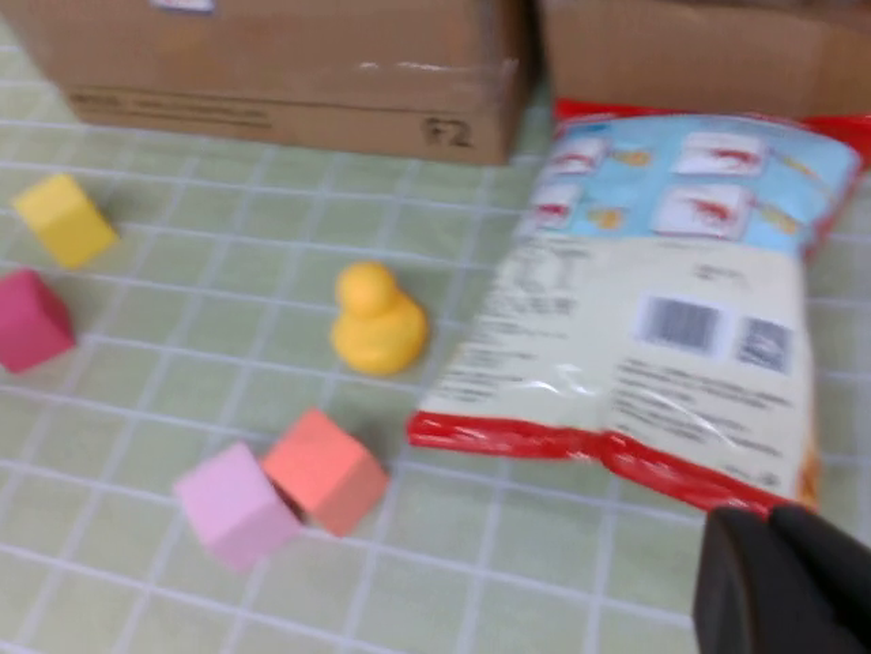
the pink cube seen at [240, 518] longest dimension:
4.9 centimetres
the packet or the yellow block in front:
The packet
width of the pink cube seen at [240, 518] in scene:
3.4 centimetres
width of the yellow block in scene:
3.5 centimetres
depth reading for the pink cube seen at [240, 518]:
33.9 centimetres
